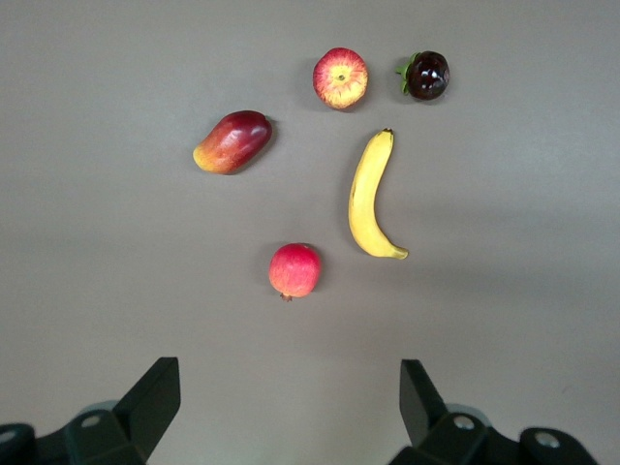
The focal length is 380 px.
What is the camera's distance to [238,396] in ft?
2.161

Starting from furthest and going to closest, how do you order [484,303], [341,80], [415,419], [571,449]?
[484,303] > [341,80] > [415,419] > [571,449]

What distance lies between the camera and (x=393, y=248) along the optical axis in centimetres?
56.4

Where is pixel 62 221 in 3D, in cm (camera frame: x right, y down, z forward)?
(-41.7, -2.6, 61.9)

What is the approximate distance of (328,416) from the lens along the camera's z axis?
651 mm

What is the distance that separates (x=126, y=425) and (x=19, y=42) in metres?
0.696

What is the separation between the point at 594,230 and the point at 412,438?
0.572m

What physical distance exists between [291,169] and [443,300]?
0.315 meters

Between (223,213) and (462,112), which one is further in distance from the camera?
(223,213)

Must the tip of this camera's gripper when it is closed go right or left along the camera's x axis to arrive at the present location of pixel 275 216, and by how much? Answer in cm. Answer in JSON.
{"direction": "left", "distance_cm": 4.8}

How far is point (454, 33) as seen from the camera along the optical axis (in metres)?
0.517

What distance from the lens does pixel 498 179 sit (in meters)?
0.550

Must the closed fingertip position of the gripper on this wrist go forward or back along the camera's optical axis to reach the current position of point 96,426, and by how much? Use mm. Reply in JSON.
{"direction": "back", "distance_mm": 63}

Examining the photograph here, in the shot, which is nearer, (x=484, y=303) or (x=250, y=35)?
(x=250, y=35)

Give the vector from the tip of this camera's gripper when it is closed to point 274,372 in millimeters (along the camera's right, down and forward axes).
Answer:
(-56, 171, 479)

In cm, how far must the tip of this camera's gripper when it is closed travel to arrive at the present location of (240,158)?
41.8

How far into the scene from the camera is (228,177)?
0.582 m

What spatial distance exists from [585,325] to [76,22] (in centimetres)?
90.5

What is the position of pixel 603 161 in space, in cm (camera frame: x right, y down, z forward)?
(41.5, -10.8, 53.3)

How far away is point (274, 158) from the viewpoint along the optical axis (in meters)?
0.571

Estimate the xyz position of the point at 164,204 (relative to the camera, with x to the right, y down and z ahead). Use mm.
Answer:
(-238, -51, 600)

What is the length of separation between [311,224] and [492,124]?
0.987 feet

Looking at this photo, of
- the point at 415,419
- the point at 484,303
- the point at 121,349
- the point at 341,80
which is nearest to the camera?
the point at 415,419

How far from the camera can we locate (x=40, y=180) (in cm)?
60.8

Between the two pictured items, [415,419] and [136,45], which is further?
[136,45]

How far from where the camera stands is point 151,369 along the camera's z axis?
5.39 inches

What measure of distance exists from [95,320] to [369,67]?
61.4 cm
